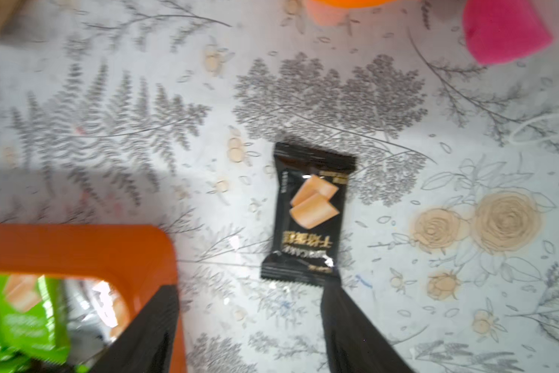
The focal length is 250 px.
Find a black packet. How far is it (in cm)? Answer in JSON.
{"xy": [301, 258], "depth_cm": 16.3}
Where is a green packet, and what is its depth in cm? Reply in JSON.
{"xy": [27, 296], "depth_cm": 17.5}
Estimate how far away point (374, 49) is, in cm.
15.5
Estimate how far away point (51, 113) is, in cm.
18.9
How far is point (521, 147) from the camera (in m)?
0.153
